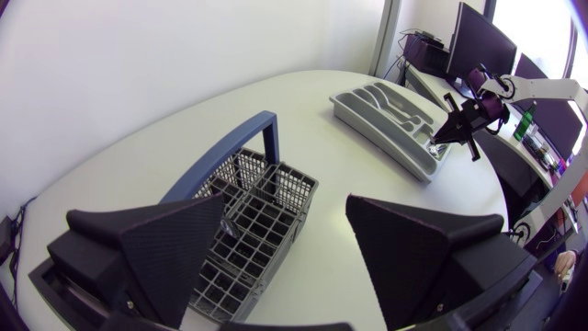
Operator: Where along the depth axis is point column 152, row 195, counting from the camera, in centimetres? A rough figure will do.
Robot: 37 cm
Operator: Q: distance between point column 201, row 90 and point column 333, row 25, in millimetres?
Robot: 671 mm
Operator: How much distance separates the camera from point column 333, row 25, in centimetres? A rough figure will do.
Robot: 84 cm
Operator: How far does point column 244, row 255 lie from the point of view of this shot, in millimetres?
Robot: 204 mm
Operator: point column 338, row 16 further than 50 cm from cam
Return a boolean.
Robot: true
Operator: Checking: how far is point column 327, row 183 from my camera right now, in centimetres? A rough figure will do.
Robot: 42 cm
